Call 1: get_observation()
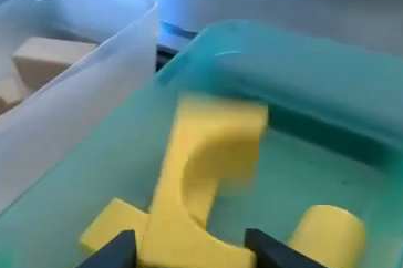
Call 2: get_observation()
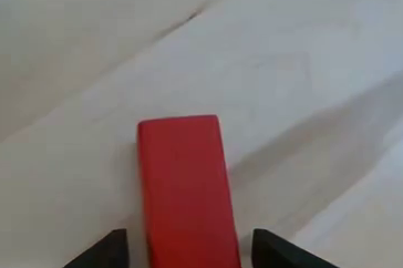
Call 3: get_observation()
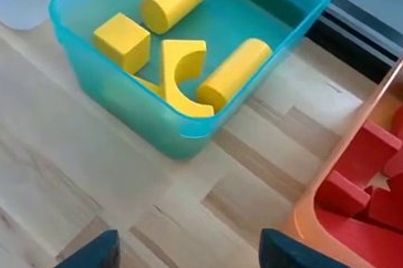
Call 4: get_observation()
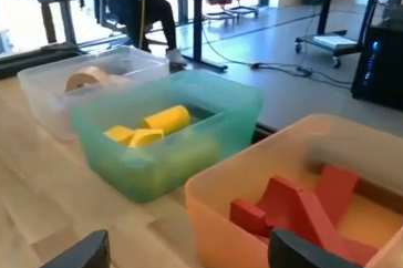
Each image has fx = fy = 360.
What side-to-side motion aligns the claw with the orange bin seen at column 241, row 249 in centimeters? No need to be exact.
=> 4 centimetres to the right
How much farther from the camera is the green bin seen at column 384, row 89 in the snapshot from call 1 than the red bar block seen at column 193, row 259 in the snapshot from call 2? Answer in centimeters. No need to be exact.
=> 9 centimetres
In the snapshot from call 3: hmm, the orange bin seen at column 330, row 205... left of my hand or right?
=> Right
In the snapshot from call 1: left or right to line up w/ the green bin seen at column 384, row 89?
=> Right
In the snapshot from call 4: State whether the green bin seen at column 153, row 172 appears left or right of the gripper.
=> Left
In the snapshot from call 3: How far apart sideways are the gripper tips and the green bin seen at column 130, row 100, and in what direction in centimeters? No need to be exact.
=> 3 centimetres to the left
